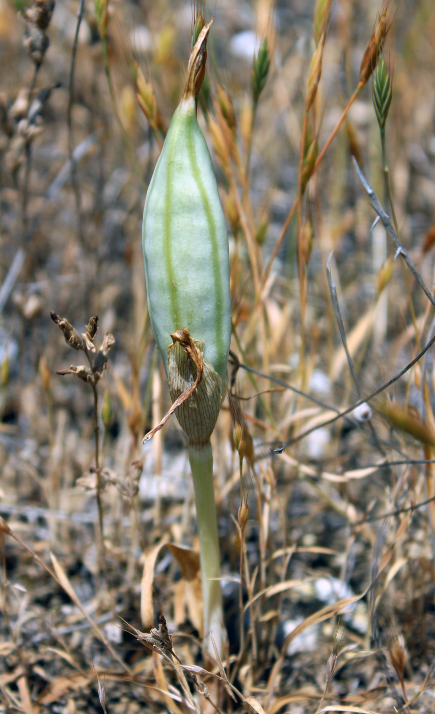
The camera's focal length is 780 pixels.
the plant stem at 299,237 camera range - 13.9 cm
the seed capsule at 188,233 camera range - 10.3 cm
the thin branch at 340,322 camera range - 12.6 cm
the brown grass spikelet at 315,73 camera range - 12.4 cm
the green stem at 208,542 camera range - 12.5 cm
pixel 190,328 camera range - 10.7 cm
